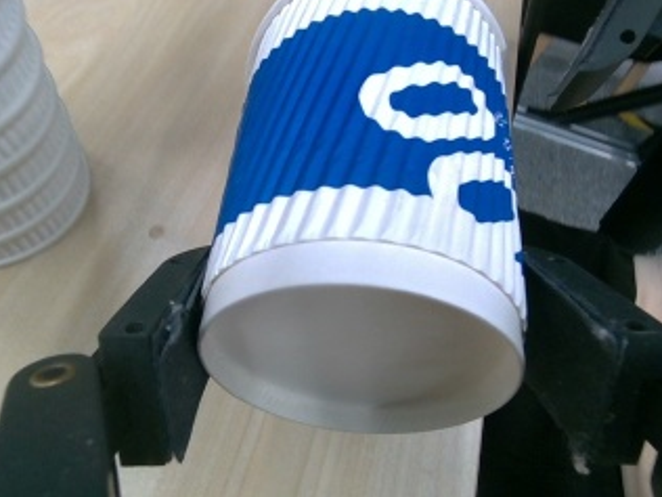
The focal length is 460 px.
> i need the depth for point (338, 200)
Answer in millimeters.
63 millimeters
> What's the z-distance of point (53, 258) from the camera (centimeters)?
17.7 centimeters
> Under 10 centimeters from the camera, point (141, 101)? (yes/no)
no
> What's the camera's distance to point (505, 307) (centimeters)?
6.6 centimeters
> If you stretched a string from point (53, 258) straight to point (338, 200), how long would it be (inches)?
6.3 inches
